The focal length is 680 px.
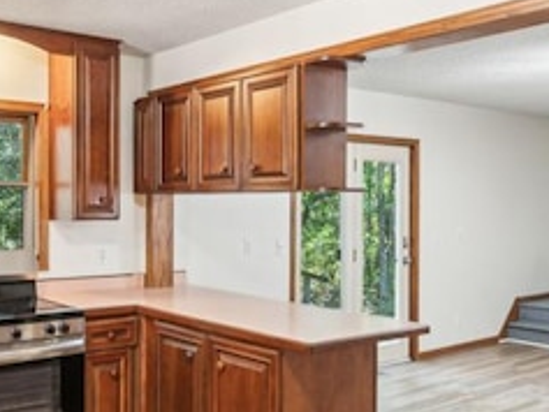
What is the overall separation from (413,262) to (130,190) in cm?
307

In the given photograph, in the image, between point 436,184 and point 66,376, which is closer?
point 66,376

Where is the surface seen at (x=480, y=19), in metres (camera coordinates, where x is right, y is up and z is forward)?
(0.72, 0.68, 2.67)

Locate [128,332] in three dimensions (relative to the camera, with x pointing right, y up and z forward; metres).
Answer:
(-0.77, -0.66, 3.41)

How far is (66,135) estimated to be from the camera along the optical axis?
3.66m

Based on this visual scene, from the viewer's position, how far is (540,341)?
7.38 m

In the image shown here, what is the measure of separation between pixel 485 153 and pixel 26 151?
16.0 feet

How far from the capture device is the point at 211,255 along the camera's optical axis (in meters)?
4.63

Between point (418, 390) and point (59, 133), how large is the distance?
11.2ft

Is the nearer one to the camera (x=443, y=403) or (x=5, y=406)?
(x=5, y=406)

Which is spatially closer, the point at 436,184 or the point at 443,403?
the point at 443,403

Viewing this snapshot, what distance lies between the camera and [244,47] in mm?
3592

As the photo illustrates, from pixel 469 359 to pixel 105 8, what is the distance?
16.0 feet

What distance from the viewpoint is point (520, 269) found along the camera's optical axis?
771 centimetres

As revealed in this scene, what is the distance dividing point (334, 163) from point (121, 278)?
1.56m

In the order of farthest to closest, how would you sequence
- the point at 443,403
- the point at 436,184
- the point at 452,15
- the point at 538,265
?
the point at 538,265 > the point at 436,184 > the point at 443,403 > the point at 452,15

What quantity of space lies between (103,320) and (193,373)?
0.53m

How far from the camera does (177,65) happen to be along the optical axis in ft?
13.1

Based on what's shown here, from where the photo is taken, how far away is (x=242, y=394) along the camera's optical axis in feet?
9.72

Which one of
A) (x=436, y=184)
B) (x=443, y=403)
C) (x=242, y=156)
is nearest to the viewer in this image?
(x=242, y=156)

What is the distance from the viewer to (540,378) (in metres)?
6.06

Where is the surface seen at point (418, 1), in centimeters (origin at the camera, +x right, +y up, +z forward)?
(54, 81, 287)

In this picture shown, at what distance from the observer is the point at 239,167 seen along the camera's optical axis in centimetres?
349
